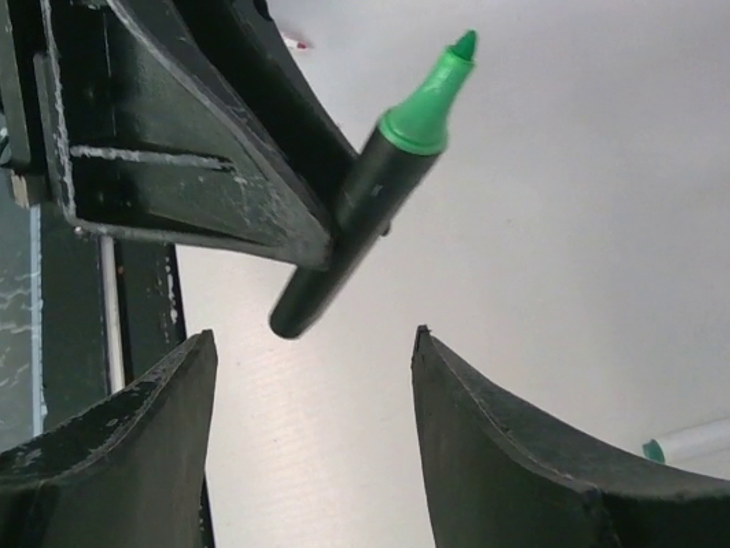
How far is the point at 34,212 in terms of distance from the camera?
492mm

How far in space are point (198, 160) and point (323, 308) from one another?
54mm

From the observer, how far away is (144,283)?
0.435 meters

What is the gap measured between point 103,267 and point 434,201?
0.854 ft

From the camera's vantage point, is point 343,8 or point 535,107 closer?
point 535,107

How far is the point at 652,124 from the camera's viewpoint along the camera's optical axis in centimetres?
36.9

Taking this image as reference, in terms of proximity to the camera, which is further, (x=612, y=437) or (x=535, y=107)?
(x=535, y=107)

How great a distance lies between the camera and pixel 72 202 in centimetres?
16.5

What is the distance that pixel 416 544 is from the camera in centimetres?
32.2

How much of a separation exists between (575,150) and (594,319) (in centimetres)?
10.9

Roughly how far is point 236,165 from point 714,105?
0.326m

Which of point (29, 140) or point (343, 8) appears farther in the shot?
point (343, 8)

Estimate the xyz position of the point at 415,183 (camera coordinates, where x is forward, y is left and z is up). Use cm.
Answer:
(14.5, -1.2, 2.2)

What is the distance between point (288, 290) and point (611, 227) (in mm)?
249

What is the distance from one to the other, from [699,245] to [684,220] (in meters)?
0.016

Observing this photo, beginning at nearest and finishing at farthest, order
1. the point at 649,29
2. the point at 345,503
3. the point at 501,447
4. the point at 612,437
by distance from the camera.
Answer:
the point at 501,447 < the point at 612,437 < the point at 345,503 < the point at 649,29

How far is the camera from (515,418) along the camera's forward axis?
0.315 feet

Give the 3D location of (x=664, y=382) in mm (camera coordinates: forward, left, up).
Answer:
(317, -155, -56)

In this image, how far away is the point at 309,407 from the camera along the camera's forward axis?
366mm

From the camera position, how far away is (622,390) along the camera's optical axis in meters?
0.321

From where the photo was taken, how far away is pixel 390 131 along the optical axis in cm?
13.7

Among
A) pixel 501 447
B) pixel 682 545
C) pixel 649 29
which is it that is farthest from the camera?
pixel 649 29

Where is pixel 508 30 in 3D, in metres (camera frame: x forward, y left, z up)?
(0.424, -0.100, 0.171)
